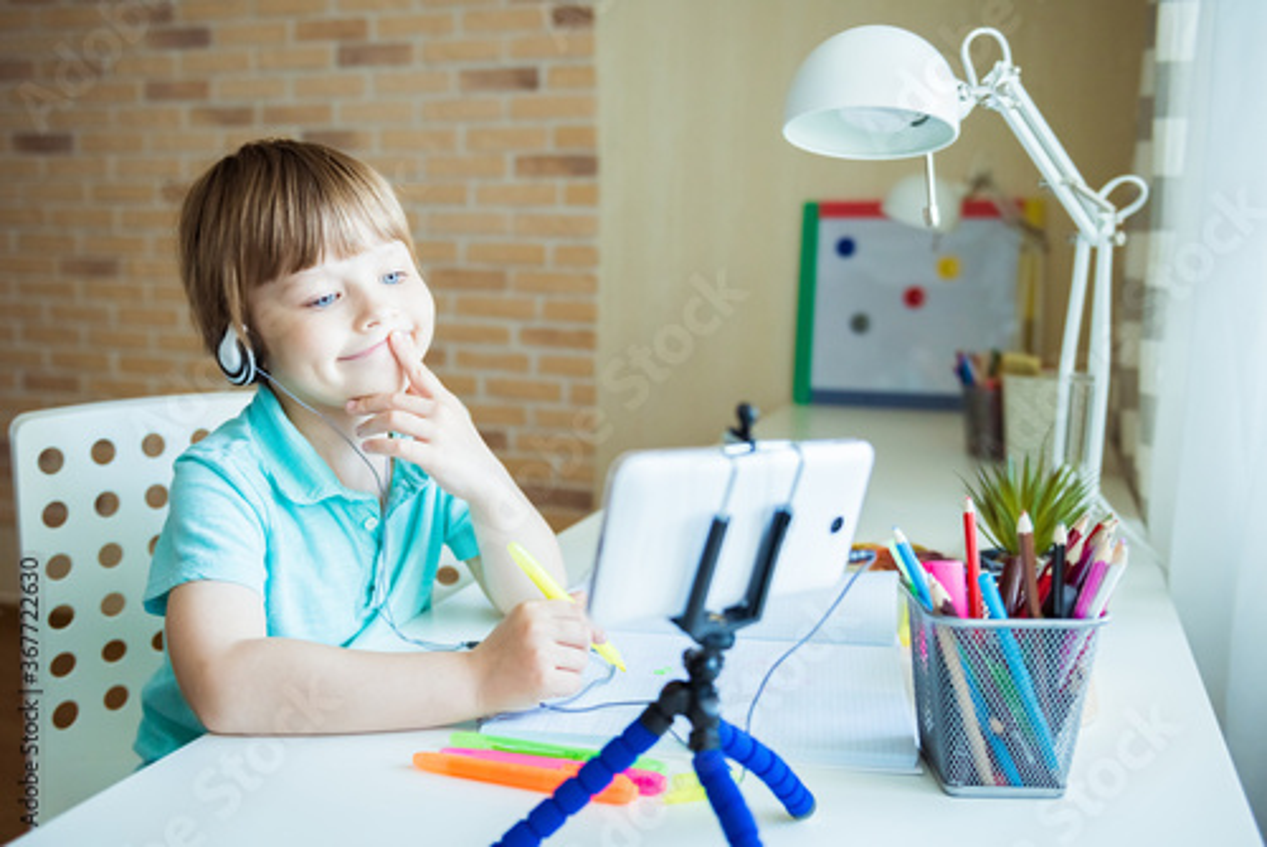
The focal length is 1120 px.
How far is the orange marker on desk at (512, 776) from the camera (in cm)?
71.4
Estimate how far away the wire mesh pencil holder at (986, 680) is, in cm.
70.7
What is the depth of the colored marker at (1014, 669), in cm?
70.4
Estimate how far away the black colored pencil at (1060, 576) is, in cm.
73.0
